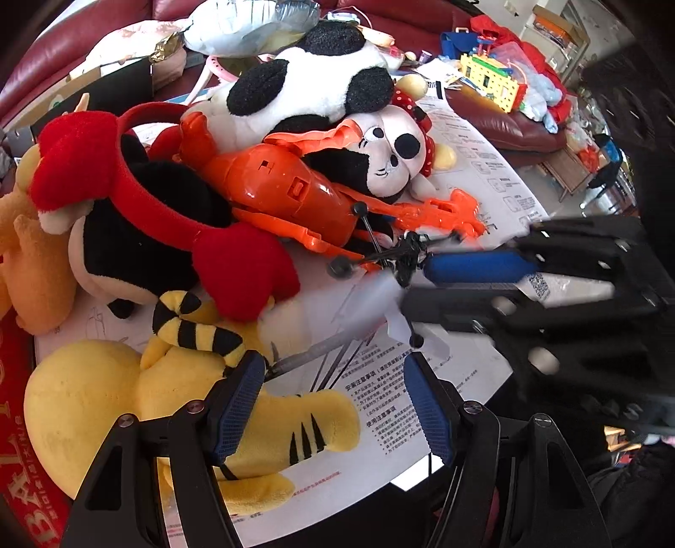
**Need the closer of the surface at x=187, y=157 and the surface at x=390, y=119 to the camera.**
The surface at x=187, y=157.

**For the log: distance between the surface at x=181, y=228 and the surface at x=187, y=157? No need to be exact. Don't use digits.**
Six centimetres.

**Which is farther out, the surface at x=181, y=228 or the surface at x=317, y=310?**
The surface at x=317, y=310.

